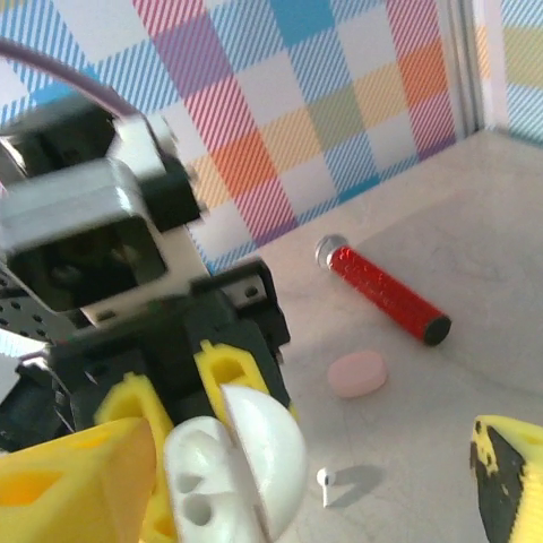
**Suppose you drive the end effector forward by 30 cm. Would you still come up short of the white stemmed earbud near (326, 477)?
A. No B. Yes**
A

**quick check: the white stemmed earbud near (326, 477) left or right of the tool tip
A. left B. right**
B

